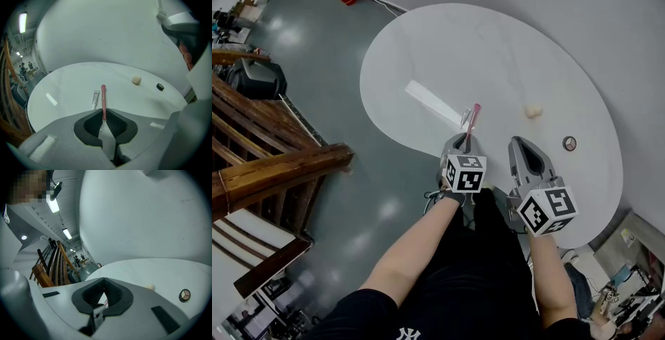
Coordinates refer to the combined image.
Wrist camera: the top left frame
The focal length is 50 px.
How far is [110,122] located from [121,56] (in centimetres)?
49.2

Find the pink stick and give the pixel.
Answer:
(103, 98)

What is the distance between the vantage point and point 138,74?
1.024ft

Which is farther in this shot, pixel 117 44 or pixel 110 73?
pixel 117 44

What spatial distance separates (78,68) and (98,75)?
0.187 metres

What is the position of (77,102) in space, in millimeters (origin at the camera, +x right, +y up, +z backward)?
(-88, -57, -138)

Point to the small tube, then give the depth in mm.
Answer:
(95, 98), 151 mm

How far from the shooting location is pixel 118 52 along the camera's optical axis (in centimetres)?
40.4

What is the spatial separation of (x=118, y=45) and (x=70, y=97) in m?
0.508

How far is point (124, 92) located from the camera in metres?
0.183

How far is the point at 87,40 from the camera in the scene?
412mm

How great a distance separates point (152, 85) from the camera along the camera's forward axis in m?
0.231

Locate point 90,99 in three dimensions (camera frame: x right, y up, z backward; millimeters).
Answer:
(-48, -47, -153)

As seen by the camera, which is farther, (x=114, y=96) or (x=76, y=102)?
(x=114, y=96)

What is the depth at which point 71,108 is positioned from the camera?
0.123m

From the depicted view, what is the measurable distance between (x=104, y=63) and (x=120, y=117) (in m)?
0.446

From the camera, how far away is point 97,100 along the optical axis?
0.147 meters

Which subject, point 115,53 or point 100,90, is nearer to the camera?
point 100,90

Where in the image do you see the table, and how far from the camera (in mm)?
(59, 89), 169 mm

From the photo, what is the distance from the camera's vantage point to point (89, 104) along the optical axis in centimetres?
13.9

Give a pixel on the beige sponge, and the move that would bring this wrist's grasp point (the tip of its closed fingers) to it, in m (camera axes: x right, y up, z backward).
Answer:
(136, 80), offset (0.136, 0.072, -0.102)
